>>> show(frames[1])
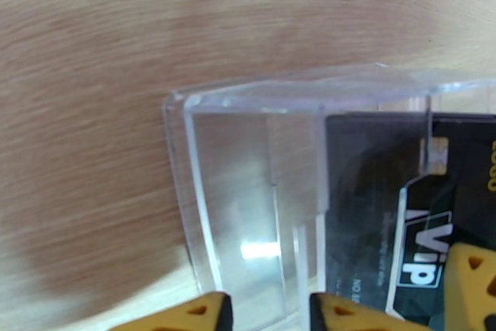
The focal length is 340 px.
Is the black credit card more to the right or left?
right
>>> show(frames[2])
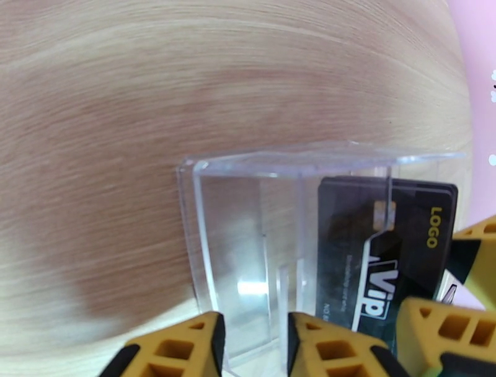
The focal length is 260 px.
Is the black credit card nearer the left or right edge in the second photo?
right
